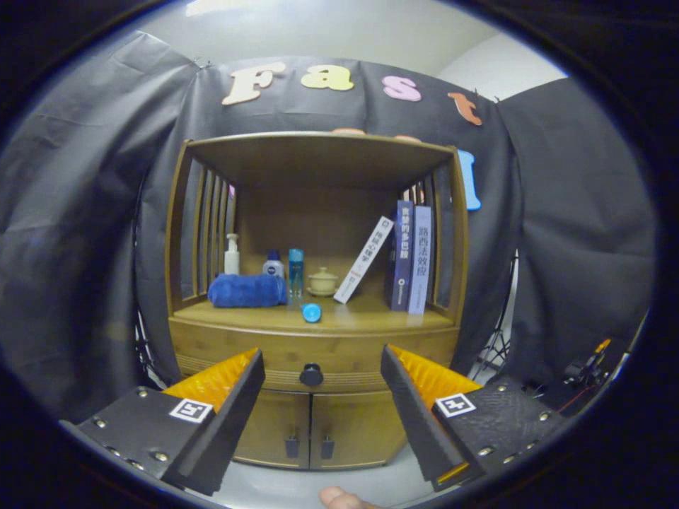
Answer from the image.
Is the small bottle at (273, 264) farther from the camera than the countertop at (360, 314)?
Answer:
yes
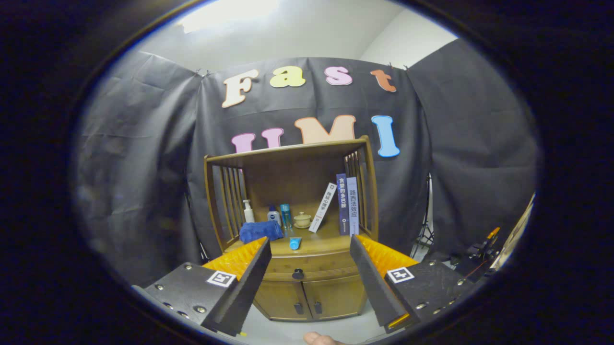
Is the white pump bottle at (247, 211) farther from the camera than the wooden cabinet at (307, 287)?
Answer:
yes
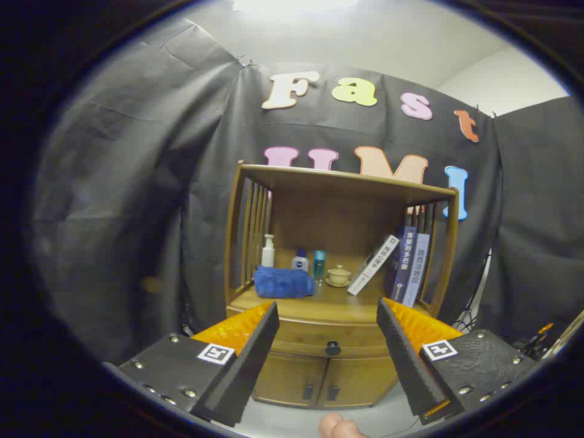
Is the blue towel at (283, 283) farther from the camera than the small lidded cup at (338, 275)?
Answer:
no
